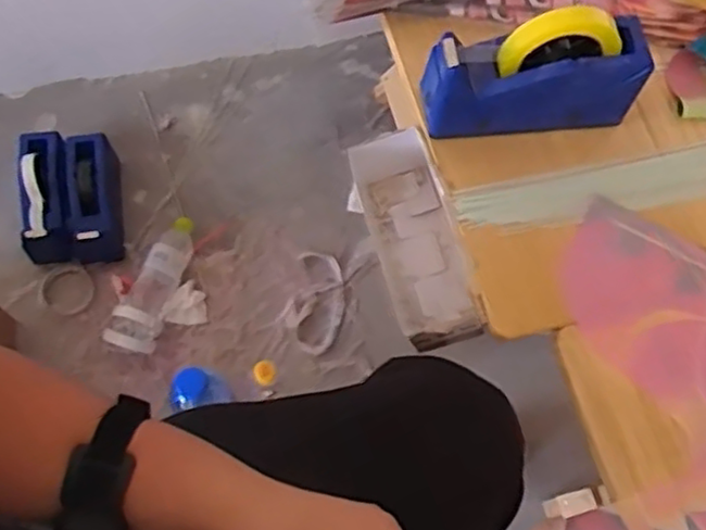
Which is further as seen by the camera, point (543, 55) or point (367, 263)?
point (367, 263)

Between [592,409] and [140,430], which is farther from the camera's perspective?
[592,409]

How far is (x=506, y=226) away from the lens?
699mm

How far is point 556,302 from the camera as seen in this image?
0.67 m

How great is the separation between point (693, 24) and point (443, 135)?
312 millimetres

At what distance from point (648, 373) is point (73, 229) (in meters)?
0.88

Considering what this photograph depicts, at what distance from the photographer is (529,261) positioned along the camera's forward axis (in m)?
0.69

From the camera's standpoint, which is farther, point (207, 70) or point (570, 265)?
point (207, 70)

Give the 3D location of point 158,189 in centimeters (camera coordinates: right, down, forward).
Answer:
(-33.8, -13.1, 124.2)

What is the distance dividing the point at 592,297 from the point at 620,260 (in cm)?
4.9

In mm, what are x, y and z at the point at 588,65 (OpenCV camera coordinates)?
(216, -183, 659)

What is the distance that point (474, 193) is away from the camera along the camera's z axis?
0.71m

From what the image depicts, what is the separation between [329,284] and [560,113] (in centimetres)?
57.6

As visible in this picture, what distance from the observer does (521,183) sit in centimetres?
71.4

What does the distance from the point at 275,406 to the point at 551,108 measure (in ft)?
1.27

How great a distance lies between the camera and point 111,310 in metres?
1.13

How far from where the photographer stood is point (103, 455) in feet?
1.37

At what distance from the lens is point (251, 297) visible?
1.19 meters

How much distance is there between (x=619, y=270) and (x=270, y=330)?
638 millimetres

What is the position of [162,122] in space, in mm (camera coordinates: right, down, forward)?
(-350, -263, 1317)

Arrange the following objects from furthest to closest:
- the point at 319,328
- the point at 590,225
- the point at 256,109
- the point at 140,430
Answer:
the point at 256,109
the point at 319,328
the point at 590,225
the point at 140,430

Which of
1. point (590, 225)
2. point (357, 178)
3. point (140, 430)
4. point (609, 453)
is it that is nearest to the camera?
point (140, 430)

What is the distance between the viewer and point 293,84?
137.2cm
